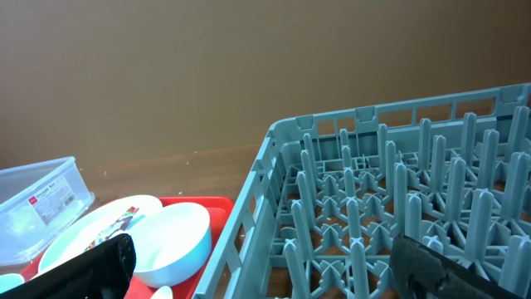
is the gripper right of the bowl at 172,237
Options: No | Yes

Yes

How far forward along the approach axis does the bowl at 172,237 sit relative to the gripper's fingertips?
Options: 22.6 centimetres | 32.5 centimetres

22.6 centimetres

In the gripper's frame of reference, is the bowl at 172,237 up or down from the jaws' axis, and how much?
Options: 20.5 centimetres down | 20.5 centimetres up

20.5 centimetres down

